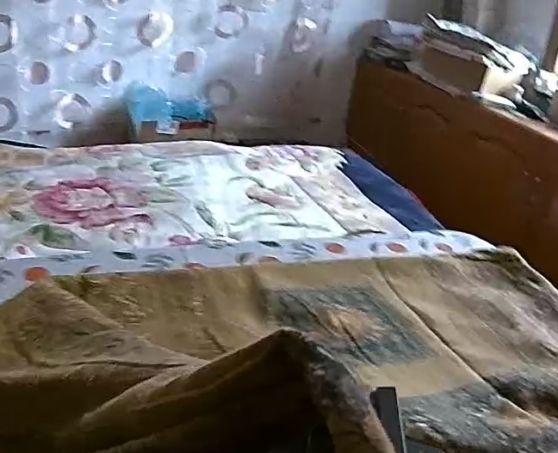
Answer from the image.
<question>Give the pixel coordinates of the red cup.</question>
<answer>Not in this picture.</answer>
<question>Where in the image can you see the bed?</question>
<answer>column 165, row 205</answer>
